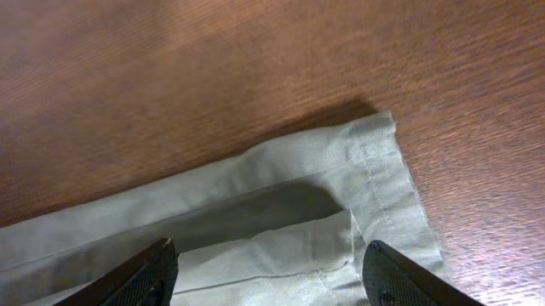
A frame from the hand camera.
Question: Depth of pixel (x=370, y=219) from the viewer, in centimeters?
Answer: Roughly 15.4 centimeters.

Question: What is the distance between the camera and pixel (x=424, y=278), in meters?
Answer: I'd say 0.065 meters.

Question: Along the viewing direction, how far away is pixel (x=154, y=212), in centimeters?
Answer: It's roughly 17.8 centimeters from the lens.

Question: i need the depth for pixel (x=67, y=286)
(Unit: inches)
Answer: Close to 7.4 inches.

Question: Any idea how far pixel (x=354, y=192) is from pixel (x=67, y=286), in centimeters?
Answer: Looks like 20.2 centimeters.

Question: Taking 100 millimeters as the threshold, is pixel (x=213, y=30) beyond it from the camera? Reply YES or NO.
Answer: YES

